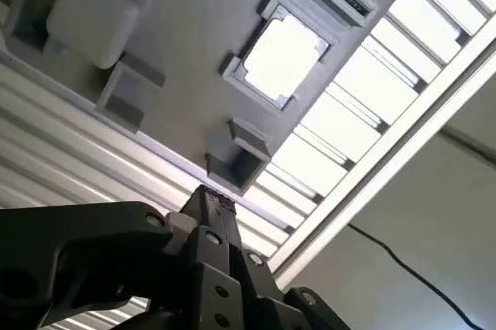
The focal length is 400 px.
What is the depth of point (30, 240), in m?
0.08
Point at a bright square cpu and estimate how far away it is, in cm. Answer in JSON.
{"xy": [282, 58], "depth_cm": 27.5}
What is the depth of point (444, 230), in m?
1.38
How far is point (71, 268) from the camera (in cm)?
9.1
